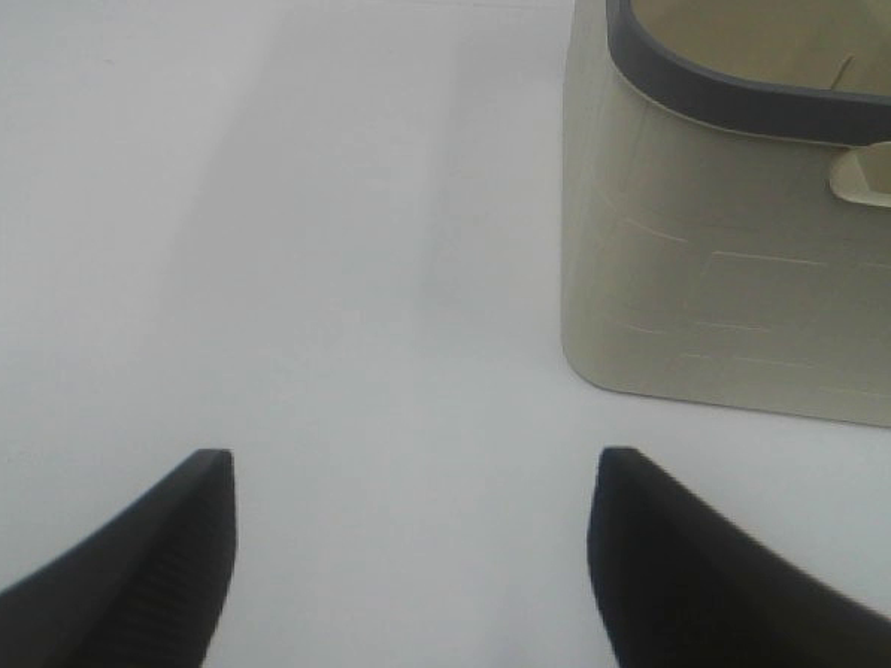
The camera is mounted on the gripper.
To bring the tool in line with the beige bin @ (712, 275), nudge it right.
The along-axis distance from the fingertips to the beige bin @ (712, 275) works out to 218 mm.
